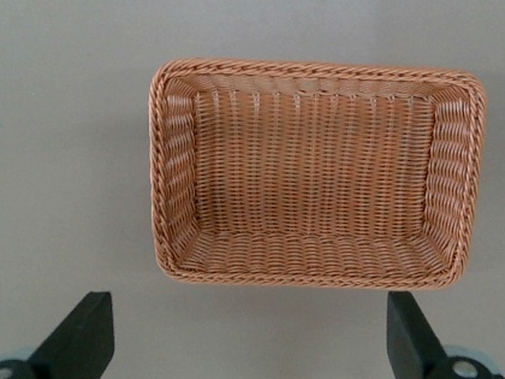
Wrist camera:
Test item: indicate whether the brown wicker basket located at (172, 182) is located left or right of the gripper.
left

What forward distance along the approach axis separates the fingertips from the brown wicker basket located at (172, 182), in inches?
13.1

